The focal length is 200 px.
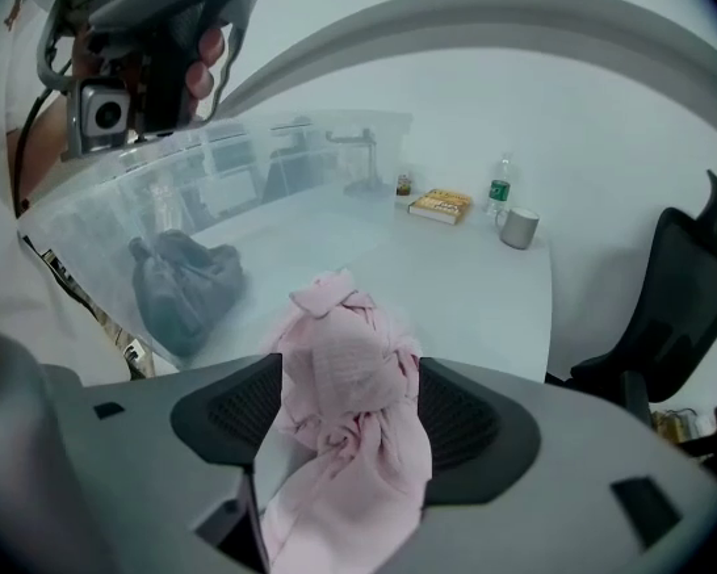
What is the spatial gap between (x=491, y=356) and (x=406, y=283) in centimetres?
19.3

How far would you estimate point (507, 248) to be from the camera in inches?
17.99

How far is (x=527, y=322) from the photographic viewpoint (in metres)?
0.289

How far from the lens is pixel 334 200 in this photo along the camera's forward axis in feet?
1.061

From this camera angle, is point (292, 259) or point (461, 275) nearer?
point (292, 259)

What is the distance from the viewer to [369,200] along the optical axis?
0.385m

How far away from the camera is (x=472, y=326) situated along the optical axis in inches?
11.67

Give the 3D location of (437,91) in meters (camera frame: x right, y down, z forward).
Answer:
(0.304, -0.698, 0.499)

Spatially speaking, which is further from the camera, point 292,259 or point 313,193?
point 292,259

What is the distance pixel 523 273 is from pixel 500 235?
0.513 ft

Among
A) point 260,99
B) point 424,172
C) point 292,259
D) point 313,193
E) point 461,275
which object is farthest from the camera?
point 260,99

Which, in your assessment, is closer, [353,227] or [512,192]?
[353,227]

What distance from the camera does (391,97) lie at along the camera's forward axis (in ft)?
2.005

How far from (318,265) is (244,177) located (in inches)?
8.22

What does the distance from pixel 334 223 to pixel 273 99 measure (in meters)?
1.498

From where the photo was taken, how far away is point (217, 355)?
0.898 ft

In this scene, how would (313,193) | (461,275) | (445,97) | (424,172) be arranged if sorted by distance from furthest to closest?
(424,172) > (445,97) > (461,275) > (313,193)

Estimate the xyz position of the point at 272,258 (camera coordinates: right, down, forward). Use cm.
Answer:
(-13.9, -4.5, 30.1)

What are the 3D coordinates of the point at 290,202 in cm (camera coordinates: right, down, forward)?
(-10.1, -12.5, 27.1)

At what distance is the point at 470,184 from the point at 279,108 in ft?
4.525

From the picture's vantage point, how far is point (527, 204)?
1.794ft

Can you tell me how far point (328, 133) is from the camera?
0.780 feet

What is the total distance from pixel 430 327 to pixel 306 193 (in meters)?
0.283
